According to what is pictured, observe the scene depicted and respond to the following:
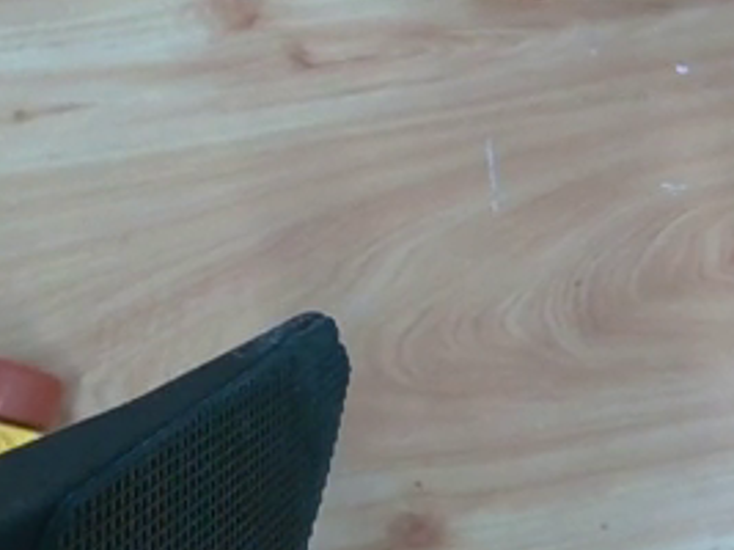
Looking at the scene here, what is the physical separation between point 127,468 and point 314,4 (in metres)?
0.28

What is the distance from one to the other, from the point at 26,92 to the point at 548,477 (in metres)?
0.18

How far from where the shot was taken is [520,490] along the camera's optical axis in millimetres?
335

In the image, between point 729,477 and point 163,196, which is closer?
point 729,477

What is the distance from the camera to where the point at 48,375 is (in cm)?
33.0

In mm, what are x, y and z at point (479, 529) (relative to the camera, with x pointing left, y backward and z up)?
(-32, -333, -69)

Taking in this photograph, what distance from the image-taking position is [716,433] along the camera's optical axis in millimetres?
337

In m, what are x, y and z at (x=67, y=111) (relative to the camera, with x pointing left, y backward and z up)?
(0.079, -0.363, 0.046)

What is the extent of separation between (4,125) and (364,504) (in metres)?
0.14

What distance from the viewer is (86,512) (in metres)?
0.10

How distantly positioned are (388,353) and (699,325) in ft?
0.30

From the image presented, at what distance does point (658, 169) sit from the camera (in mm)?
357

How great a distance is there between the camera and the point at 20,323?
34.8cm

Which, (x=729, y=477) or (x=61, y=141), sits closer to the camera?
(x=729, y=477)

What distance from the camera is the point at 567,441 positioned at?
337mm

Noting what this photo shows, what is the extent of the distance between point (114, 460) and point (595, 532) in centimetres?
24.7

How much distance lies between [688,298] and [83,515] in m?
0.27

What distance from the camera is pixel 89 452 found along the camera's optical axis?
10.9 cm

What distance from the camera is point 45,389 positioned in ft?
1.07

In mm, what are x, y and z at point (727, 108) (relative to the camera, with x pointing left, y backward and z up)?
(-113, -362, 52)
